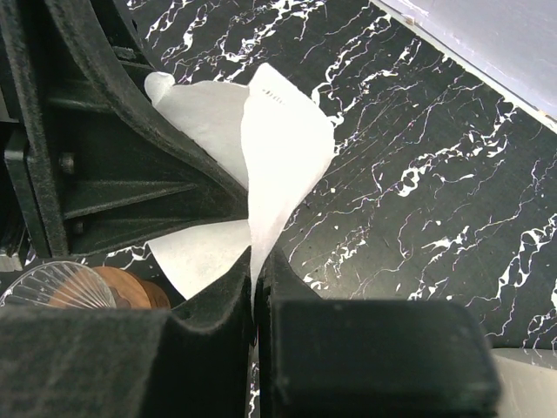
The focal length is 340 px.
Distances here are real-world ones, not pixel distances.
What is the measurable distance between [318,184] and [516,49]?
0.303 meters

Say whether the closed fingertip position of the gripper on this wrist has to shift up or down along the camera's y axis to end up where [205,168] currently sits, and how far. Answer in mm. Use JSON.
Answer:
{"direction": "up", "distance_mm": 33}

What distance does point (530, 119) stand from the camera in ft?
1.459

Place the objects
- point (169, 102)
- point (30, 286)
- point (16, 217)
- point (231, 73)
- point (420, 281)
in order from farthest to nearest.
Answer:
1. point (231, 73)
2. point (420, 281)
3. point (30, 286)
4. point (169, 102)
5. point (16, 217)

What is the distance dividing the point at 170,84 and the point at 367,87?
0.399m

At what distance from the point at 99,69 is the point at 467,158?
0.459m

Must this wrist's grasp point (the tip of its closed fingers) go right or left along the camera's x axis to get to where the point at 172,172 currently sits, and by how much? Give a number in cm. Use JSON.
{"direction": "left", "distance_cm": 3.2}

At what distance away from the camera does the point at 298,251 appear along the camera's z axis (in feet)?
1.411

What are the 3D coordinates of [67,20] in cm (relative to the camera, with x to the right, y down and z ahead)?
(-4.6, -4.1, 7.3)

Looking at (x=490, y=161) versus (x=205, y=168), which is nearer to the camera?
(x=205, y=168)

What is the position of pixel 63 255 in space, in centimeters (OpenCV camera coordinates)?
(-7.8, 1.6, 12.3)

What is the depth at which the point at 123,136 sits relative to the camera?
0.363 feet

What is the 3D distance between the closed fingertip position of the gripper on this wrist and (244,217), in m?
0.020

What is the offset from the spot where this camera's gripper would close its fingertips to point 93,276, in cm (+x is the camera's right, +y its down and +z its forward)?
(-14.8, 3.7, 13.6)

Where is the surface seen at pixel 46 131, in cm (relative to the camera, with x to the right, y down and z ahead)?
(-6.3, -2.2, 9.1)

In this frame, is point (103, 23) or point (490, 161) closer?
point (103, 23)

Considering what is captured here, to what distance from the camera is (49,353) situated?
0.030m

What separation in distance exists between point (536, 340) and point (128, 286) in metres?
0.437

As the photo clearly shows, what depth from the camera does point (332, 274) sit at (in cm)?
42.0

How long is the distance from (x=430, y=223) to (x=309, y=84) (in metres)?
0.250

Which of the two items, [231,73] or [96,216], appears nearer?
[96,216]

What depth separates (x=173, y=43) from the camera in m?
0.522

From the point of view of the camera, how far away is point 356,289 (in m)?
0.413

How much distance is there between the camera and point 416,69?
0.477 metres

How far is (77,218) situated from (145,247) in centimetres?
34.0

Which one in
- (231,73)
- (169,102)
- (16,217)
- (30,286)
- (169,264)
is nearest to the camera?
(16,217)

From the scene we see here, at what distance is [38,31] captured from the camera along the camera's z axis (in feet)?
0.262
